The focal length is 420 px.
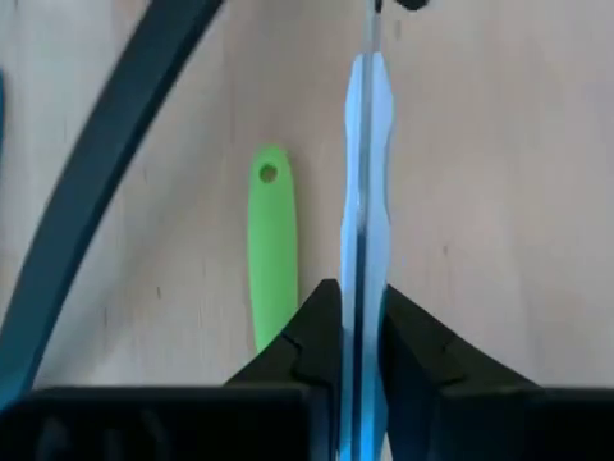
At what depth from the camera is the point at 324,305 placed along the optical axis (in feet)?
0.284

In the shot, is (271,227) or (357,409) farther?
(271,227)

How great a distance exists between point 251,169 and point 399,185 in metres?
0.055

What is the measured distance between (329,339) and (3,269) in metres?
0.171

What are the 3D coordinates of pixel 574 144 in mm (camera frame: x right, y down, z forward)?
(86, -28, 129)

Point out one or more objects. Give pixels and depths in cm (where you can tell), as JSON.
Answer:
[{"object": "slim silver utensil", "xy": [366, 192]}, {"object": "green spatula", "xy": [271, 243], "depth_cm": 14.5}]

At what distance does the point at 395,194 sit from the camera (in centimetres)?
14.2

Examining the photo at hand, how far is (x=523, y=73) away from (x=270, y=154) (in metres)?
0.089

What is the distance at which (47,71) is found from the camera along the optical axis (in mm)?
183

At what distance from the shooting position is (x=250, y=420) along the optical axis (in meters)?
0.034

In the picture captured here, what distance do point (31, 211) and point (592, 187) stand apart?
21.3 cm

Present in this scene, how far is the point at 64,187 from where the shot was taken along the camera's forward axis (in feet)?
0.434

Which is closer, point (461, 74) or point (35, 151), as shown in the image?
point (461, 74)

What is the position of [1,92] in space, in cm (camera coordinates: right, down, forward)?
(-13.7, -6.2, 18.7)

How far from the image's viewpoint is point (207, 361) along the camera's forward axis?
0.152 meters

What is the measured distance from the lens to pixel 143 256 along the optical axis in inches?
6.41

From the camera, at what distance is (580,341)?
0.124 m

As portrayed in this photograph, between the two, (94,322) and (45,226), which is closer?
(45,226)
